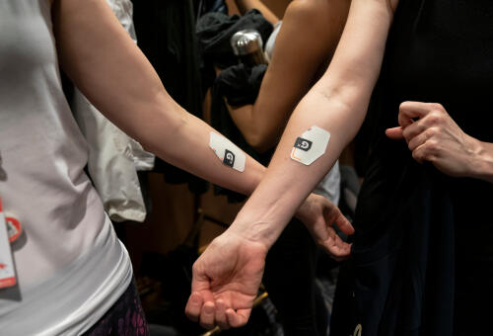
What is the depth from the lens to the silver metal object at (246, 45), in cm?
116.7
